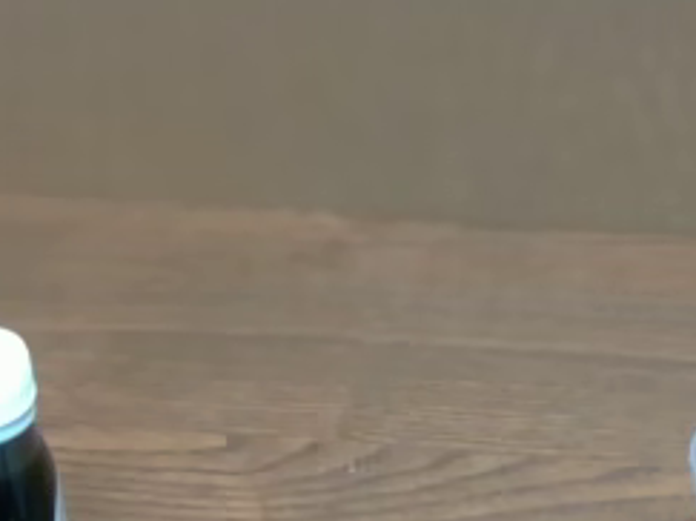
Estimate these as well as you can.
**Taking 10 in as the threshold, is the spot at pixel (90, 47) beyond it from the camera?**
Yes

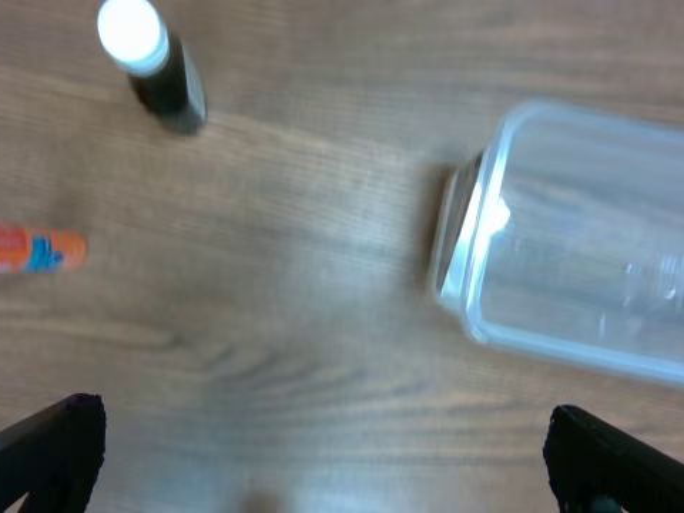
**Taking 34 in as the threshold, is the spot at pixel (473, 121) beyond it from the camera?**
No

